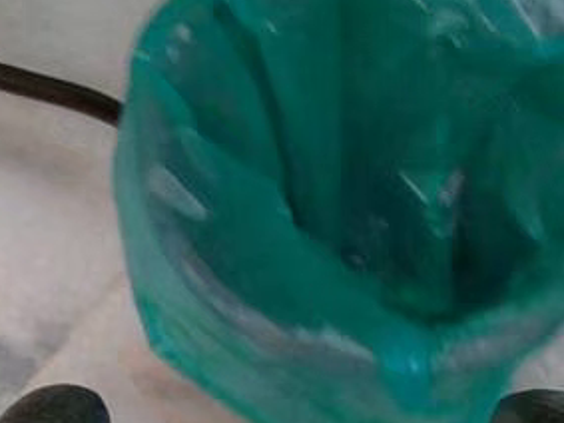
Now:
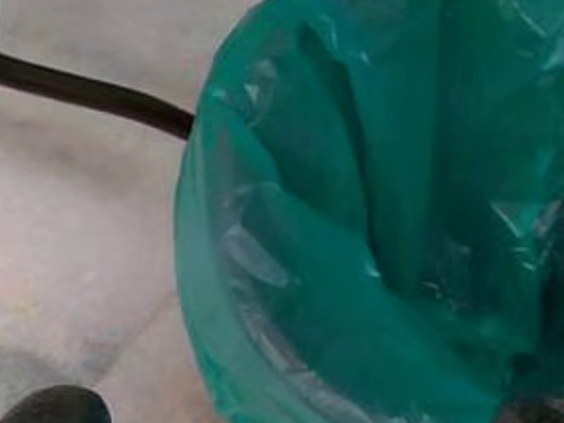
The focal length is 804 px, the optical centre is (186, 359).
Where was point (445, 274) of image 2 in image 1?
[366, 247]
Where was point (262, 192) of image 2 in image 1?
[181, 138]
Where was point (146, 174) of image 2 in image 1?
[91, 168]
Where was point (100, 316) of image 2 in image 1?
[52, 298]
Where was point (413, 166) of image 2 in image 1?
[324, 133]
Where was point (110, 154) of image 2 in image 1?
[60, 151]
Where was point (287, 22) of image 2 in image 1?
out of view
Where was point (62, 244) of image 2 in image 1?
[16, 233]
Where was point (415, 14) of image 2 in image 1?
out of view
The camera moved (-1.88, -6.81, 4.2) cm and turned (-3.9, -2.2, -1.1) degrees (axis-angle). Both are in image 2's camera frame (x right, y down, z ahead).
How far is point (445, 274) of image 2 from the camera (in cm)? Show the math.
Match in image 1: (366, 247)
Lens distortion: small
Corrected for the turn = (366, 247) rotated by (3.9, 2.2, 1.1) degrees = (404, 193)
Disparity in y = 193 − 274 = -81 px
Pixels from centre = 193 − 359 = -166 px
Depth = (focal length × move down − pixels from centre × move ahead) / disparity = (804 × (-6.81) − (-166) × 4.2) / (-81) = (-5475.24 − (-697.2)) / (-81) = -4778.04 / (-81) = 59.0 cm
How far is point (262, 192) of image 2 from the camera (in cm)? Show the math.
Match in image 1: (181, 138)
Lens distortion: small
Corrected for the turn = (181, 138) rotated by (3.9, 2.2, 1.1) degrees = (217, 78)
Disparity in y = 78 − 192 = -114 px
Pixels from centre = 78 − 359 = -281 px
Depth = (focal length × move down − pixels from centre × move ahead) / disparity = (804 × (-6.81) − (-281) × 4.2) / (-114) = (-5475.24 − (-1180.2)) / (-114) = -4295.04 / (-114) = 37.7 cm
